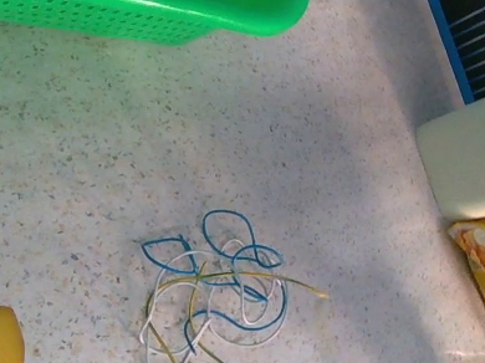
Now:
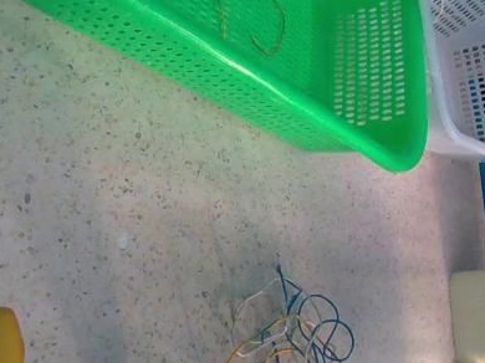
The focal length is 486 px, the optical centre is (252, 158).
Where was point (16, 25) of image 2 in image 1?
out of view
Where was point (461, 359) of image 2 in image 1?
[447, 214]
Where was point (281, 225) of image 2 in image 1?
[168, 142]
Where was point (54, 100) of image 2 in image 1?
out of view
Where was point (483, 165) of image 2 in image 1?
out of view
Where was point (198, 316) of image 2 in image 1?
[73, 284]
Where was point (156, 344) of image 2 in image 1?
hidden
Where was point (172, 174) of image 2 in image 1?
out of view
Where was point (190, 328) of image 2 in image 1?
[66, 302]
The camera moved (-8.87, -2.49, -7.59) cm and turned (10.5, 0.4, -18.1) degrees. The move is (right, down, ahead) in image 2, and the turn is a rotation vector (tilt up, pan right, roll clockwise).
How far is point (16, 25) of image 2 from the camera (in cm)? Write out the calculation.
Same point in image 1: out of view, so can't triangulate
Estimated depth ≈ 27.7 cm
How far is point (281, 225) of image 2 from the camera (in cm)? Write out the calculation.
Same point in image 1: (168, 142)
Lens distortion: small
Corrected for the turn = (168, 142) rotated by (-10.5, -0.4, 18.1) degrees = (159, 204)
Shift in x = 159 - 281 = -122 px
Pixels from centre = 159 - 252 = -93 px
Depth = (focal length * move right - pixels from centre * move ahead) / shift = (486 * (-8.87) - (-93) * (-7.59)) / (-122) = (-4310.82 - 705.87) / (-122) = -5016.69 / (-122) = 41.1 cm
